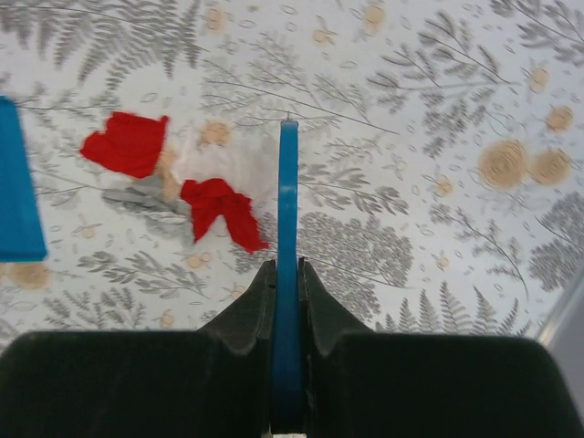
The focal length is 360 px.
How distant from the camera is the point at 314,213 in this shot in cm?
29.6

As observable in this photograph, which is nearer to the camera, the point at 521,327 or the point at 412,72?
the point at 412,72

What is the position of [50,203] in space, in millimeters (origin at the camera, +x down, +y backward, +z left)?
(-15, -285, 194)

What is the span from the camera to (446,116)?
0.281m

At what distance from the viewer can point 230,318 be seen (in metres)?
0.086

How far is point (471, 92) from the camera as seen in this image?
0.277 m

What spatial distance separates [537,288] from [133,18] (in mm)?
402

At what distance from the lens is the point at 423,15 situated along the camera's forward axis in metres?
0.262

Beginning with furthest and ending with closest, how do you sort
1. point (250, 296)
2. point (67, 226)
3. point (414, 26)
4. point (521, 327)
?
point (521, 327) → point (67, 226) → point (414, 26) → point (250, 296)

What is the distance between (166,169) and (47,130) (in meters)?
0.093

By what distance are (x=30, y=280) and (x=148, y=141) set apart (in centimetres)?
15.9

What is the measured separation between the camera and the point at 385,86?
27.3 cm

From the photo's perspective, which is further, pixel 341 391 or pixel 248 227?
pixel 248 227

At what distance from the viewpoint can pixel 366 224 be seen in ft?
0.985

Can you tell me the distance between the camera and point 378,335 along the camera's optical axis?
3.5 cm

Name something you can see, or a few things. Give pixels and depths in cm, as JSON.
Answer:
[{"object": "blue hand brush", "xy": [287, 229], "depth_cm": 13.8}]

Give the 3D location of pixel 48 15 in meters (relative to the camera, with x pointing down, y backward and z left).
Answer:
(-0.147, -0.251, 0.173)

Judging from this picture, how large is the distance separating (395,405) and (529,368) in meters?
0.013
